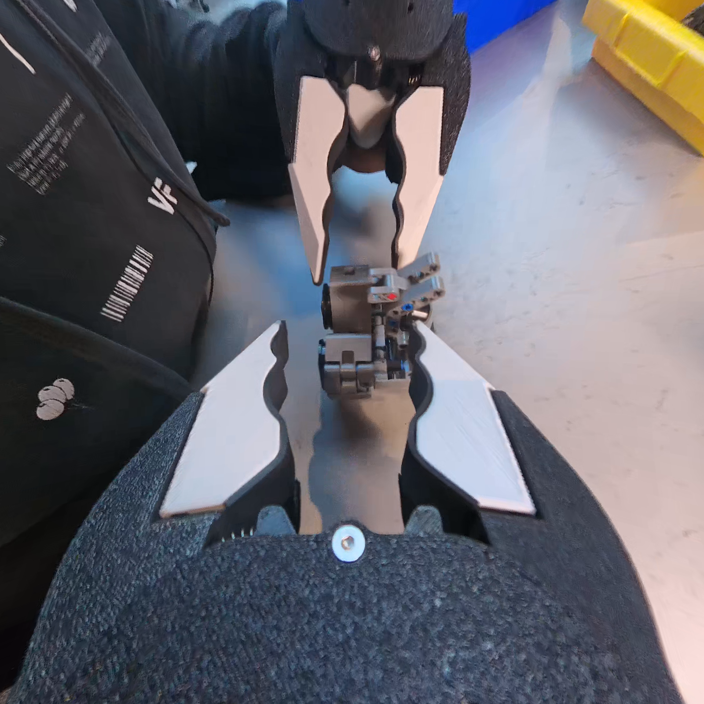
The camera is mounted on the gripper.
**Question:** Let me know how far beyond the black printed bag seen at x=95, y=228 the yellow bin seen at x=647, y=68 sits along the viewing direction.
A: 9 centimeters B: 21 centimeters
**Answer:** A

**Question:** Let me know how far beyond the surface at x=26, y=469 the surface at x=146, y=66 sits along the viewing direction.
A: 13 centimeters B: 8 centimeters
**Answer:** A

**Question:** Let me know how far beyond the surface at x=655, y=534 the surface at x=663, y=288 sits along the viewing direction.
A: 5 centimeters B: 10 centimeters
**Answer:** A

